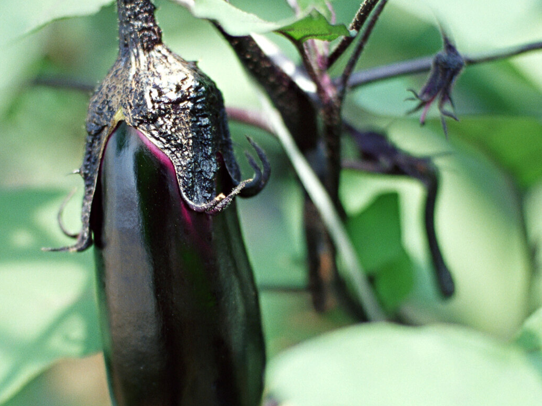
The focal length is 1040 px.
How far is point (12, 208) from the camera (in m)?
0.477
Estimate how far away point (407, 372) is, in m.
0.290
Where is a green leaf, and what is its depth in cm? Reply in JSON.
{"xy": [259, 25], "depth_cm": 29.7}
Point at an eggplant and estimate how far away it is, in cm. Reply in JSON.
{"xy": [174, 315], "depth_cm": 34.3}
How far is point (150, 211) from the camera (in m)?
0.332
